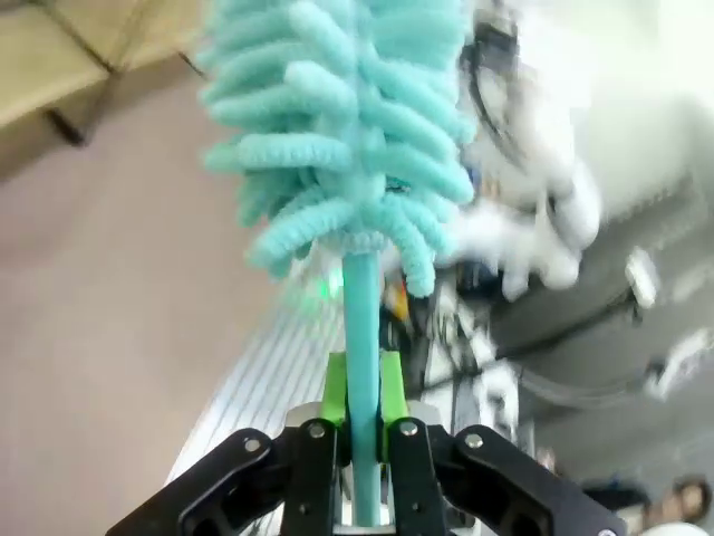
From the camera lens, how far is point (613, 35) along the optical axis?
7.719 ft

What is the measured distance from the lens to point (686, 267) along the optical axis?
8.181 feet

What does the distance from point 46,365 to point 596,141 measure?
387.8cm

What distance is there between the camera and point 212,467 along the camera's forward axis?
86 mm

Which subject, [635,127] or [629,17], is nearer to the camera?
[629,17]

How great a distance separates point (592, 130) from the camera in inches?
117.83

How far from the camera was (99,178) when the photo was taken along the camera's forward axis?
538mm

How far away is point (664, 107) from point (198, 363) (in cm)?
384.1

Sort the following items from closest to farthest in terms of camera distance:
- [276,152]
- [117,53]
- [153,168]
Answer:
[276,152] < [117,53] < [153,168]

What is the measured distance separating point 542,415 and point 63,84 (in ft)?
10.227

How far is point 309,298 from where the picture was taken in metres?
1.017

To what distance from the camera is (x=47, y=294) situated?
16.34 inches

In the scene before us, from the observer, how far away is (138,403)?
459 mm

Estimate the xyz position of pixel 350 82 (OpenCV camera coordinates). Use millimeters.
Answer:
(-2, -43, 84)

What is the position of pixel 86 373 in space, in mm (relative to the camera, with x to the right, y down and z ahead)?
(-341, 125, 420)

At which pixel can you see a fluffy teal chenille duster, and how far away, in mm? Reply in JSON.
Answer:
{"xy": [335, 145], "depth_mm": 87}

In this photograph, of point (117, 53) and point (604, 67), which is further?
point (604, 67)

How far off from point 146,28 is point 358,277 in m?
0.670
